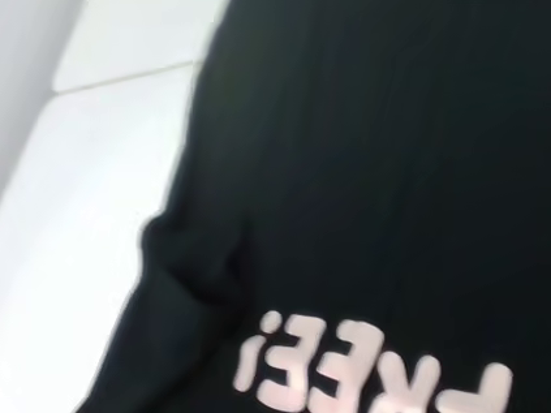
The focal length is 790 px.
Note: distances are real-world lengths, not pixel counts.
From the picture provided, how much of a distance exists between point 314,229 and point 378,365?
0.106 metres

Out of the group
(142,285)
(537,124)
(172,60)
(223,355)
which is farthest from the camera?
(172,60)

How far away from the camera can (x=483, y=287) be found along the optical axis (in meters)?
0.368

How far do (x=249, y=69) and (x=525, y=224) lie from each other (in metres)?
0.292

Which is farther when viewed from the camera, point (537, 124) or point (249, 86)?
point (249, 86)

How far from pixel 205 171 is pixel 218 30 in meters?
0.145

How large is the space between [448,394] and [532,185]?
0.106 metres

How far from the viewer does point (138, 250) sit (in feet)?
1.929

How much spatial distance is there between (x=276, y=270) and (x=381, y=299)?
0.087 metres

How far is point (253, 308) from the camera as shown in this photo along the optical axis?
47.7 cm

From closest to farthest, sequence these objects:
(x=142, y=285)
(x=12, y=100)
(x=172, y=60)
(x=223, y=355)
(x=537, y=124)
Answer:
1. (x=537, y=124)
2. (x=223, y=355)
3. (x=142, y=285)
4. (x=172, y=60)
5. (x=12, y=100)

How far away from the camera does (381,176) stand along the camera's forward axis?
0.449 meters

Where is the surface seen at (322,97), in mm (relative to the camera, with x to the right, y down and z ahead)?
(31, -72, 520)

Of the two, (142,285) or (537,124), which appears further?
(142,285)

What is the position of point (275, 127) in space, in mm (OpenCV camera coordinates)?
(0, -55, 543)

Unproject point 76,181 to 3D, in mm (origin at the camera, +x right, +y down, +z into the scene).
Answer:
(-184, -23, 731)

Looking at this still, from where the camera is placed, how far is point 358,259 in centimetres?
43.2

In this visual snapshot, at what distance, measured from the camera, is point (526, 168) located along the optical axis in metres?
0.380

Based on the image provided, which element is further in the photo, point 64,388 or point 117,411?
point 64,388

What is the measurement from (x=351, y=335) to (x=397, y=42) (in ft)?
0.624

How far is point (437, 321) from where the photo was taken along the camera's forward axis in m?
0.378

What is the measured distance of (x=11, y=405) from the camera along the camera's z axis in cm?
63.6

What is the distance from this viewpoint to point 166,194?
60.9cm
